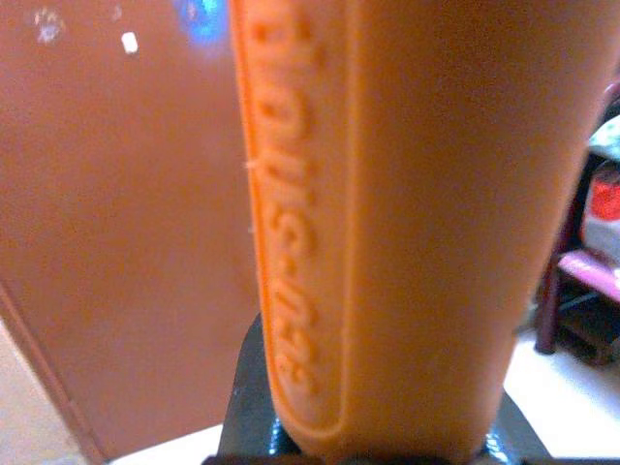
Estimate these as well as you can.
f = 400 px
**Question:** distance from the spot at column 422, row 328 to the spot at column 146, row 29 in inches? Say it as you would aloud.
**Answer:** Thirty-two inches.

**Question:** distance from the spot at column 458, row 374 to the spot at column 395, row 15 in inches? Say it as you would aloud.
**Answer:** Two inches.

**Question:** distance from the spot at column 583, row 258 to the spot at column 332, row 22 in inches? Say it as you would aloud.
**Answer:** Forty-one inches.

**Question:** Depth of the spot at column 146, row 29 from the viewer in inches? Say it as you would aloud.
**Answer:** Twenty-eight inches.

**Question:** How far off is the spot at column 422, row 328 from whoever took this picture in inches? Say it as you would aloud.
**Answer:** Two inches.

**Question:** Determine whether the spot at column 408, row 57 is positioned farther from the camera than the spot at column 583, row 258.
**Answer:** No.

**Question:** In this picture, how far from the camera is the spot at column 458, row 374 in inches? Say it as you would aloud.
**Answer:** Two inches.

